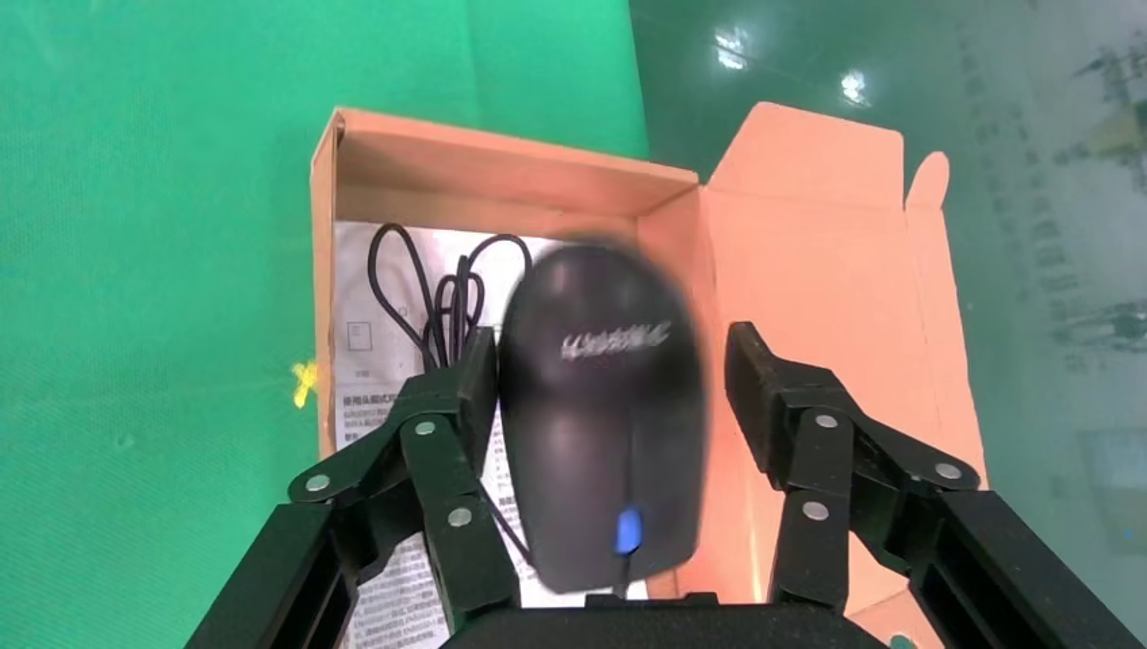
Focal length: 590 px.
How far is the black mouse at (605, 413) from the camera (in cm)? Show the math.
True size: about 4.9 cm
Edges: (504, 424), (704, 404)
Size in pixels = sqrt((704 - 504)^2 + (424 - 404)^2) = 201 px
Depth = focal length * true size / size in pixels = 590 * 4.9 / 201 = 14.4 cm
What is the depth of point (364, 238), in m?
0.250
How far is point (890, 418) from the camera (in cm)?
33.3
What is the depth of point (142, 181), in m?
0.212
